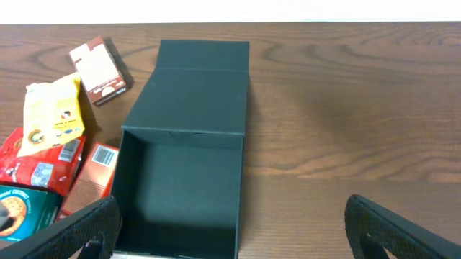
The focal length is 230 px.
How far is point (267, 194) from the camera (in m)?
0.41
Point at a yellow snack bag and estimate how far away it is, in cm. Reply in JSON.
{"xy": [53, 123], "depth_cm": 43.6}
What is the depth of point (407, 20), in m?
0.51
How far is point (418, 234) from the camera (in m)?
0.06
